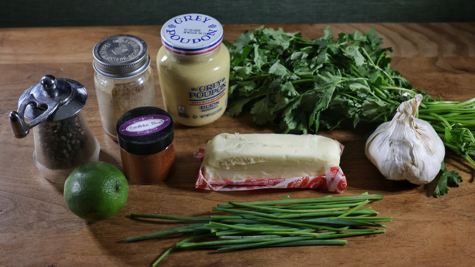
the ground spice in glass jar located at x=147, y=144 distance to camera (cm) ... 56.5
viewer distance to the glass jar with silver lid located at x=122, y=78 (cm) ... 58.9
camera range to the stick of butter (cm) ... 59.3
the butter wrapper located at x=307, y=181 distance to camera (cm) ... 60.2
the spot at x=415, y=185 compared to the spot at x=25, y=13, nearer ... spot at x=415, y=185
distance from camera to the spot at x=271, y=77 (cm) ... 65.9
